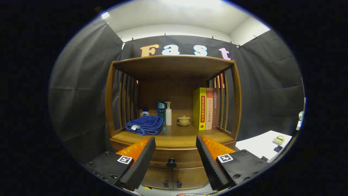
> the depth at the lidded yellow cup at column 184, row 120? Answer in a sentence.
The photo places the lidded yellow cup at column 184, row 120 at a depth of 0.582 metres.
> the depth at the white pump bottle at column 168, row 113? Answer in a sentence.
The photo places the white pump bottle at column 168, row 113 at a depth of 0.623 metres.
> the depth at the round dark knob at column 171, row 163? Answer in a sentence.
The photo places the round dark knob at column 171, row 163 at a depth of 0.278 metres.
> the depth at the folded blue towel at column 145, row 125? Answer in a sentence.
The photo places the folded blue towel at column 145, row 125 at a depth of 0.425 metres.
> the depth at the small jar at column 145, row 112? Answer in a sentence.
The photo places the small jar at column 145, row 112 at a depth of 0.623 metres.
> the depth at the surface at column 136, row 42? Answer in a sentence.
The photo places the surface at column 136, row 42 at a depth of 0.895 metres.
